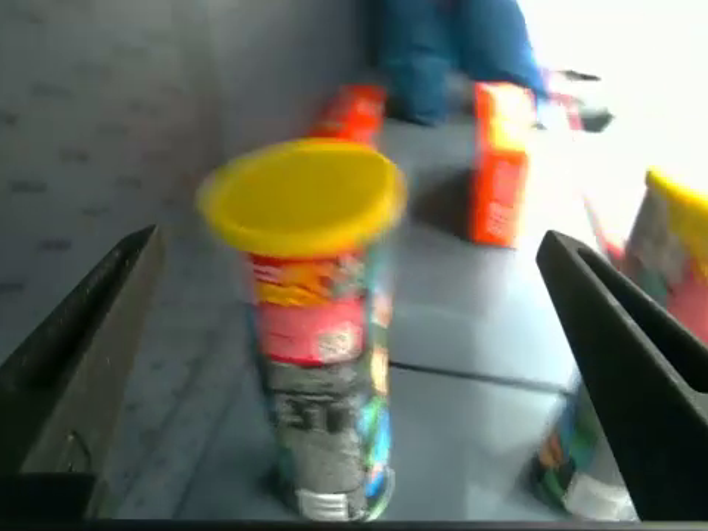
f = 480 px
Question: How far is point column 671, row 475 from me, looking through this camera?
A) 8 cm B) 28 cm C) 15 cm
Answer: A

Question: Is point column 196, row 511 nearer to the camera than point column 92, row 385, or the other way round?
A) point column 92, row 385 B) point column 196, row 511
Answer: A

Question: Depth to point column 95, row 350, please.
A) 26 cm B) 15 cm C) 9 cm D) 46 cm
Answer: C

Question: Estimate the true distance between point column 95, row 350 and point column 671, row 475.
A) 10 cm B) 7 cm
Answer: A

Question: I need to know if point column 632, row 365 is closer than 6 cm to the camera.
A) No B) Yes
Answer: A

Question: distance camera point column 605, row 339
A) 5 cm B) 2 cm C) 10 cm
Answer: C

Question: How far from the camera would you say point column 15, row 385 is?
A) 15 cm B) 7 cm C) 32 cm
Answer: B

